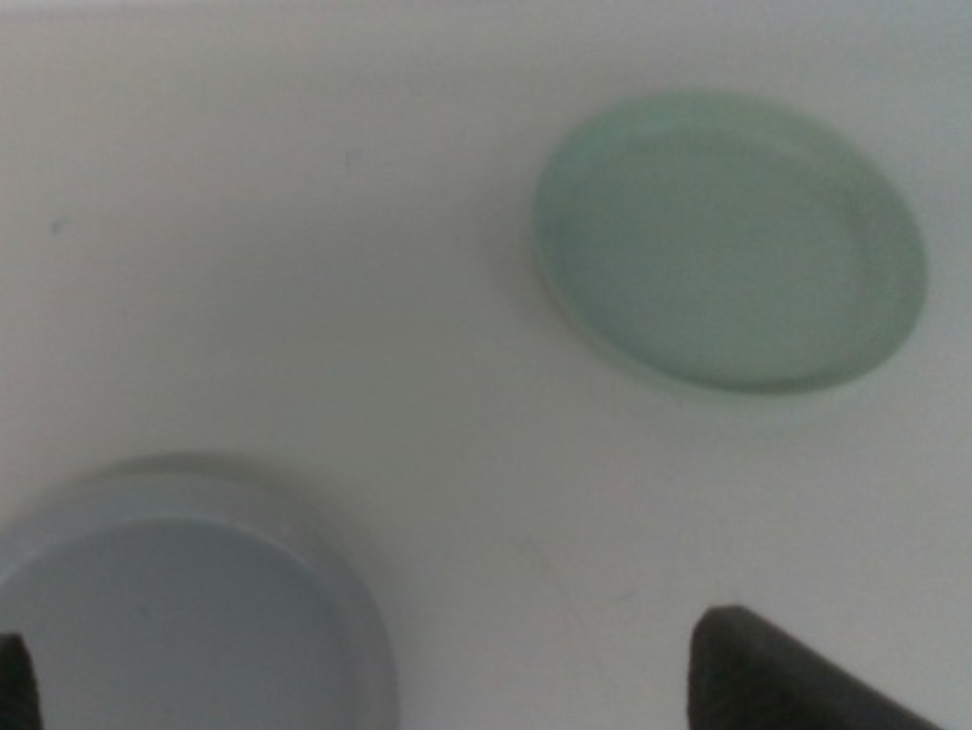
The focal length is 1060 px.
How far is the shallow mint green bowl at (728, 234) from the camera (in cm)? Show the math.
Real size ≈ 19.6 cm
Opposite edges: (535, 242), (921, 242)
Apparent size = 921 - 535 = 386 px
Distance = focal length * real size / apparent size = 1060 * 19.6 / 386 = 53.8 cm
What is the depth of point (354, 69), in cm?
58.6
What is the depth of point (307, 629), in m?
0.424
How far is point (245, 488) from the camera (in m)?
0.448
